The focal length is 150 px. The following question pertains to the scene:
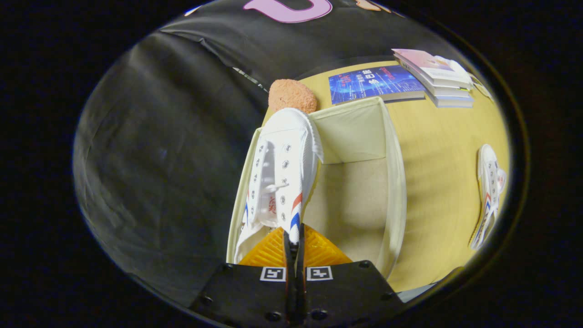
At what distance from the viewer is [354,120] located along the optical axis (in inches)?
6.70

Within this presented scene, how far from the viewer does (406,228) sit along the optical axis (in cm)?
18.8

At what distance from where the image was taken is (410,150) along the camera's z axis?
234 millimetres

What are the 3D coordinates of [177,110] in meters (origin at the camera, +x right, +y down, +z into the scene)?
(-0.435, -0.251, 0.382)

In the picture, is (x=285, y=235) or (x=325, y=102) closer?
(x=285, y=235)

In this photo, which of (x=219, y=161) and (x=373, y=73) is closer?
(x=373, y=73)

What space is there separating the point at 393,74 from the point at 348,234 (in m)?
0.505

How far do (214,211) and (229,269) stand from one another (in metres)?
0.505

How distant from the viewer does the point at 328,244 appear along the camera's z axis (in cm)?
10.1

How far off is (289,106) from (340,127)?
0.796ft

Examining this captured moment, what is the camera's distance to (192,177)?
17.20 inches

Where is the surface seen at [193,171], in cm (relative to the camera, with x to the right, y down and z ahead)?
(-35.9, 0.6, 44.2)

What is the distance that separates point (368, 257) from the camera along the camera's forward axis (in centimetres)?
20.1

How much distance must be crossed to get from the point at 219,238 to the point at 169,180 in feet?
1.009

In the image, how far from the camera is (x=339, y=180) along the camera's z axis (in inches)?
11.76

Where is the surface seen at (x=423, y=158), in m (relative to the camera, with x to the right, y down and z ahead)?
(0.252, -0.026, 0.213)

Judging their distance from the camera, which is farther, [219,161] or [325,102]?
[219,161]

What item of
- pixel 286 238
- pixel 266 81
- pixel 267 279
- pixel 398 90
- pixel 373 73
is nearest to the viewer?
pixel 267 279

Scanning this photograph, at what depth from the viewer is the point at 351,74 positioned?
36.5 centimetres

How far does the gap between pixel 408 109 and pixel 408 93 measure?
2.10 inches

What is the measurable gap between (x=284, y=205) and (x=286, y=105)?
0.349 m

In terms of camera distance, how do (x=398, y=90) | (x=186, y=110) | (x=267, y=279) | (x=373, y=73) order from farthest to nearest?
(x=186, y=110)
(x=373, y=73)
(x=398, y=90)
(x=267, y=279)

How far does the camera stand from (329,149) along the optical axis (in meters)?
0.262
